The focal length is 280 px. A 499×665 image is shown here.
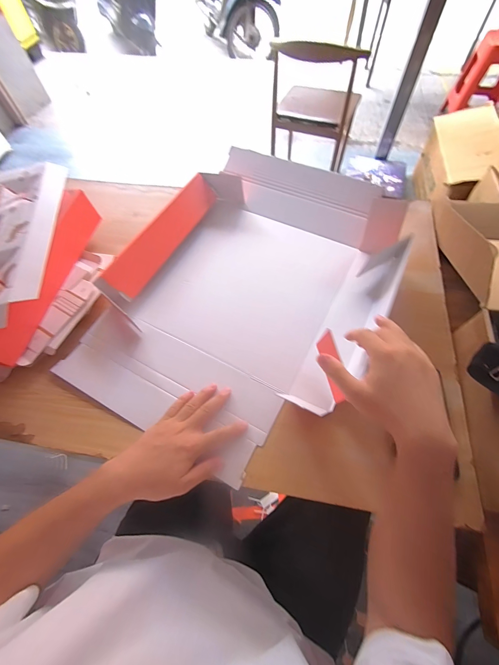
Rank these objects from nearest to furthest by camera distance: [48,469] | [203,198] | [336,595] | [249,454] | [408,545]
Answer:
[408,545] → [249,454] → [336,595] → [203,198] → [48,469]

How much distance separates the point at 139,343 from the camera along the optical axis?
48.7 cm

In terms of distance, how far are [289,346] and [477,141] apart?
5.557 ft

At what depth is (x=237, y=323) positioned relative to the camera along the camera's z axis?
0.520 meters

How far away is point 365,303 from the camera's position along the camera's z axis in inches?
19.48

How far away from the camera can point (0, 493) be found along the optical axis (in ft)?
3.413

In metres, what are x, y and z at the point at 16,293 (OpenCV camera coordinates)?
(-0.344, -0.057, 0.415)

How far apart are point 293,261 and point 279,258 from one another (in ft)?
0.090

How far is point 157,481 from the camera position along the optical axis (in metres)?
0.343

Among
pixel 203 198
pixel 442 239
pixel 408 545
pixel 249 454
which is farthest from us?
pixel 203 198

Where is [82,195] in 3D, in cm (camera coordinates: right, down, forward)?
(-32.2, -26.4, 54.2)

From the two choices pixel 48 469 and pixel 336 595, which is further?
pixel 48 469

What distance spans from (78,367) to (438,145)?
1899 mm

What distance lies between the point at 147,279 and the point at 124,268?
0.147 feet

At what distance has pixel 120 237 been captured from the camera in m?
0.622

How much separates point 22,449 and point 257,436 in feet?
3.968

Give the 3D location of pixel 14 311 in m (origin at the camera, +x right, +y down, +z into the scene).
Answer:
(-0.344, -0.030, 0.410)

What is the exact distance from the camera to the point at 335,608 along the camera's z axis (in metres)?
0.436

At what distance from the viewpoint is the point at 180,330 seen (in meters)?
0.508

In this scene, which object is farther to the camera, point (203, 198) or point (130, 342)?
point (203, 198)

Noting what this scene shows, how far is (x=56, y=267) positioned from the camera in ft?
1.693

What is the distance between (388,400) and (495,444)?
17.4 centimetres
